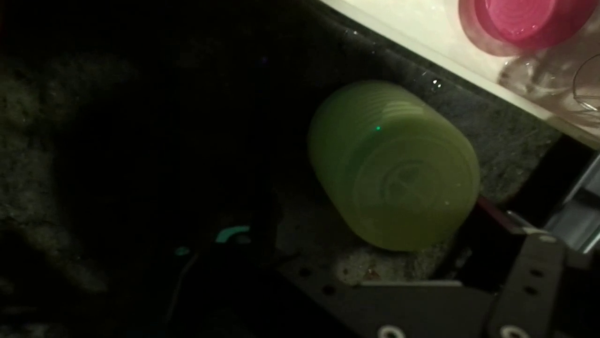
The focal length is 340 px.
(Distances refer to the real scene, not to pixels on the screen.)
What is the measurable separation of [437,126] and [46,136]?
219mm

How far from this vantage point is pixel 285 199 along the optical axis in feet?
0.73

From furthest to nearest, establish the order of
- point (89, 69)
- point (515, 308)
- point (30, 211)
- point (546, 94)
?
point (546, 94) > point (30, 211) > point (89, 69) > point (515, 308)

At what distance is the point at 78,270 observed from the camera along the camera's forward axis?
0.768 feet

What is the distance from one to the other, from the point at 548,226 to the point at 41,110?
0.30 metres

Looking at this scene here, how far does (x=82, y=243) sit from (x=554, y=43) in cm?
47.4

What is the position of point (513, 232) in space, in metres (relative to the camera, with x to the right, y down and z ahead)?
(0.076, 0.022, 0.124)

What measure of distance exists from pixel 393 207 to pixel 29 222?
23.1 cm

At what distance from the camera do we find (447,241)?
23.4 centimetres

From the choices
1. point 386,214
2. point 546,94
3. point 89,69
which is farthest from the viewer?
point 546,94

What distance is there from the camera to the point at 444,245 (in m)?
0.23

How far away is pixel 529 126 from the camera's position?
212 millimetres

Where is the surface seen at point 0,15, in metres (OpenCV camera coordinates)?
(-0.165, -0.084, 0.188)

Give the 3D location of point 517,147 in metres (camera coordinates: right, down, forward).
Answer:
(0.135, -0.014, 0.215)

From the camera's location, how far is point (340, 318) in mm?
73

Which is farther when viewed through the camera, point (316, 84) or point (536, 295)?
point (316, 84)

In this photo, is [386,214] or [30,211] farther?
[30,211]

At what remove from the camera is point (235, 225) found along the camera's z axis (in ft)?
0.74

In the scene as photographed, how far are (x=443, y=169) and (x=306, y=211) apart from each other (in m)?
0.11

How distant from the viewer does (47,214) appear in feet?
0.73

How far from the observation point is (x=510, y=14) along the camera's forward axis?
385mm

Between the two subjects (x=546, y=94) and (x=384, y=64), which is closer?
(x=384, y=64)

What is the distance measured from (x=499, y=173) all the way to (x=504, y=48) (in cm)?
24.4
